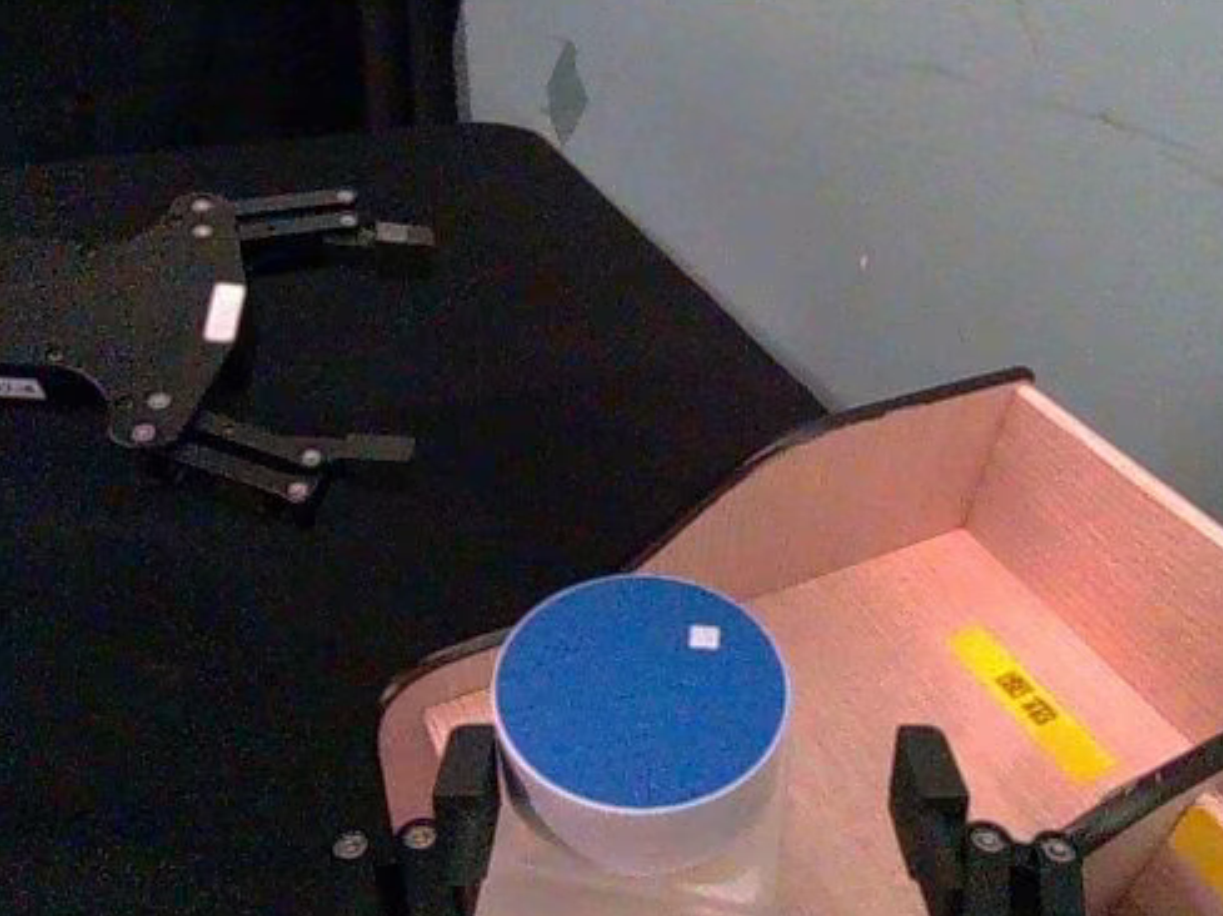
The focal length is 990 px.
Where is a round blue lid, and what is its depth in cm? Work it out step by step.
Location: (641, 689)
Edges: (493, 693), (789, 693)
Size in the image = 789 - 493 = 296 px
Physical size: about 4.7 cm
Depth = focal length * physical size / size in the image = 990 * 4.7 / 296 = 15.7 cm
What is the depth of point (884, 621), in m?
0.27
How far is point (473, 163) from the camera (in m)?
0.71
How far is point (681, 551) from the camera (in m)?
0.25
